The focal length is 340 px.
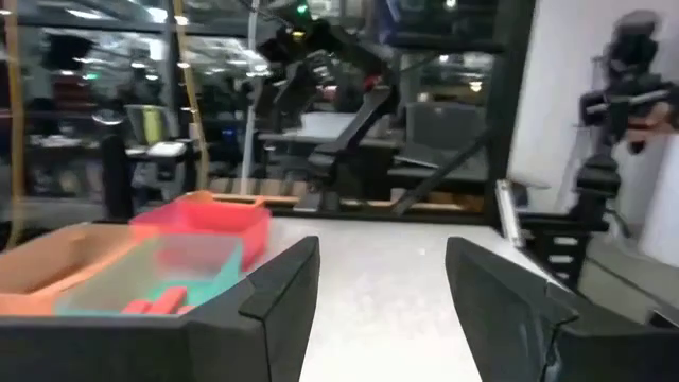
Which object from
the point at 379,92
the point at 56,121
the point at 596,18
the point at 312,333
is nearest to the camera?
the point at 312,333

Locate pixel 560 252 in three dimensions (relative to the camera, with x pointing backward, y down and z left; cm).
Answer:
(-78.9, 13.2, -50.5)

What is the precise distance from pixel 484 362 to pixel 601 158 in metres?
0.87

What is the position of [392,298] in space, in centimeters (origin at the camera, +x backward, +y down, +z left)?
(-46.4, 14.0, -6.7)

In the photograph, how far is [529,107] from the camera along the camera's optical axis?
2.99m

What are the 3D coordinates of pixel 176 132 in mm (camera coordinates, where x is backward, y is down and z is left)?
(-2484, -457, 1204)

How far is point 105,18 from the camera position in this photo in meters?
3.10

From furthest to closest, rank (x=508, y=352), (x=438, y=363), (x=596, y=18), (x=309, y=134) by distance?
(x=596, y=18), (x=309, y=134), (x=438, y=363), (x=508, y=352)

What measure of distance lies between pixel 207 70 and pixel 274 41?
3330mm

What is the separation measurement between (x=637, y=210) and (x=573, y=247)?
119.65 inches

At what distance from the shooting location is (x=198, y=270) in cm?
48.0

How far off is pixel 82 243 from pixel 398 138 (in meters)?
0.95

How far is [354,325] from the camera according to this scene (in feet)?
1.33

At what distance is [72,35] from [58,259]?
3.71 m

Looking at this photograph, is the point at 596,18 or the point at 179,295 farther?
the point at 596,18

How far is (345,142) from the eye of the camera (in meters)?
0.75

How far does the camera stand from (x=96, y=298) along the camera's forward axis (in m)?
0.35

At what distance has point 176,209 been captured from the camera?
2.019 ft

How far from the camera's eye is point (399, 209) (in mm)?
775

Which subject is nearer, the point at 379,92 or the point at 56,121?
the point at 379,92

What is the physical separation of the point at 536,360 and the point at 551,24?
349.2cm

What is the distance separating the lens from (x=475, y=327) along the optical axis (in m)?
0.09

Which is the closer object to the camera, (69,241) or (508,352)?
(508,352)
